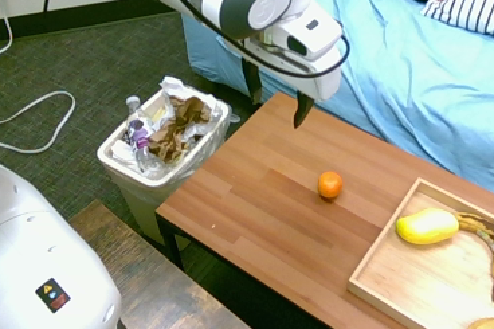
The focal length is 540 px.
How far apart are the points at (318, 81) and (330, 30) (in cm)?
7.3
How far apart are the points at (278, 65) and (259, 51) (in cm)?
3.7
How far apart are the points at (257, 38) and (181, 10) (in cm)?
9.9
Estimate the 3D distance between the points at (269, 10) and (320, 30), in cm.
12.3
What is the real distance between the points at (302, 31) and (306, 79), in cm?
8.2
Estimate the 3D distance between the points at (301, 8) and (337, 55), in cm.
8.4
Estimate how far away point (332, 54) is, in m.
0.73
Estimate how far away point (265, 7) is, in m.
0.60
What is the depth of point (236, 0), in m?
0.59
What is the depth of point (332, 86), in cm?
75.3
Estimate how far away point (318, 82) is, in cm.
75.1
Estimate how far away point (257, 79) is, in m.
0.86
